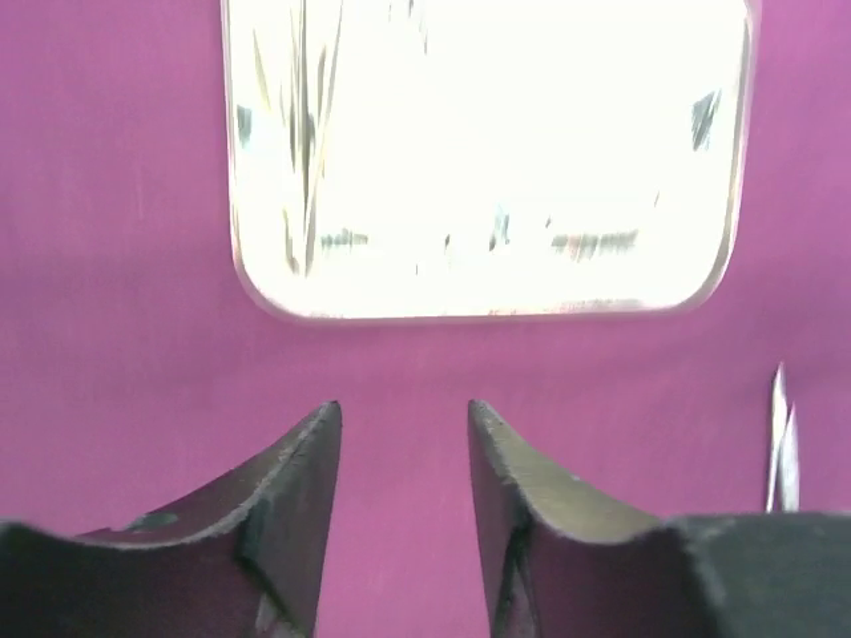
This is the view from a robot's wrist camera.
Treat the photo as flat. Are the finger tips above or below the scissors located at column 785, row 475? Above.
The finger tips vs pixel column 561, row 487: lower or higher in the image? Higher.
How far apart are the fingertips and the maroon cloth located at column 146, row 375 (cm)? Roughly 14cm.
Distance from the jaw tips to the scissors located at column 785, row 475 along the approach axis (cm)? Roughly 6cm.
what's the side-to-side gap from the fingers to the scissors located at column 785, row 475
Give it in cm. Right by 22cm.
